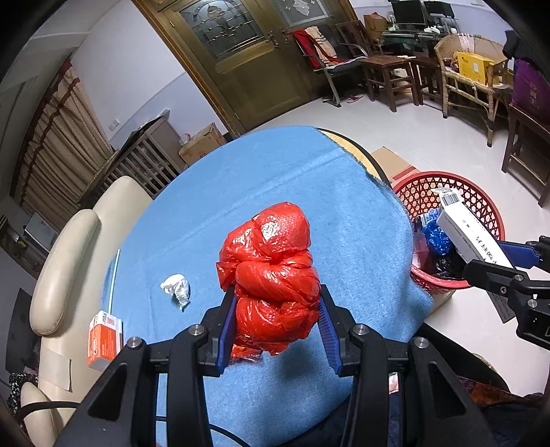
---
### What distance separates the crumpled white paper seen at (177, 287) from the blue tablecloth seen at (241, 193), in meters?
It's about 0.256 m.

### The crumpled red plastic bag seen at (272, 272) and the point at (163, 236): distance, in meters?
approx 0.546 m

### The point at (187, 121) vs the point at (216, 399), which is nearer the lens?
the point at (216, 399)

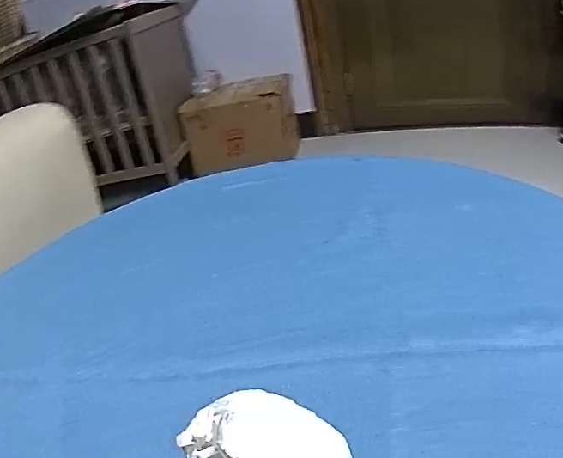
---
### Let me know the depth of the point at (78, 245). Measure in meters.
The depth is 0.717 m.

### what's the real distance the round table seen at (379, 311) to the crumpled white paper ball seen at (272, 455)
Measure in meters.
Close to 0.370 m.

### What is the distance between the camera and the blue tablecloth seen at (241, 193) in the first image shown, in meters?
Looks like 0.480 m.

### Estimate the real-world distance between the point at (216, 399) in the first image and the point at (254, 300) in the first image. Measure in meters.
Approximately 0.235 m.

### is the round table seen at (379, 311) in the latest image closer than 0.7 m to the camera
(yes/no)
Yes.

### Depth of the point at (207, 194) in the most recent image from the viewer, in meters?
Maybe 0.766 m.

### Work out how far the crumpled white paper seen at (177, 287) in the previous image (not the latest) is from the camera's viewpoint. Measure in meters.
I'd estimate 0.334 m.

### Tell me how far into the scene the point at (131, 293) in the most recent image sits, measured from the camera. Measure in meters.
0.570 m, roughly.

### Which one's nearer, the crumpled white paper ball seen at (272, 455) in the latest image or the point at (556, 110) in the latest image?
The crumpled white paper ball seen at (272, 455) in the latest image, I think.

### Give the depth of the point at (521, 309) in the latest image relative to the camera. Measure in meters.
0.437 m or so.

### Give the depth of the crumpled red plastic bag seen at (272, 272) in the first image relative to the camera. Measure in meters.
The depth is 0.101 m.

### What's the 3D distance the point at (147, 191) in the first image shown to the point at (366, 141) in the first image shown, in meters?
Looks like 2.254 m.

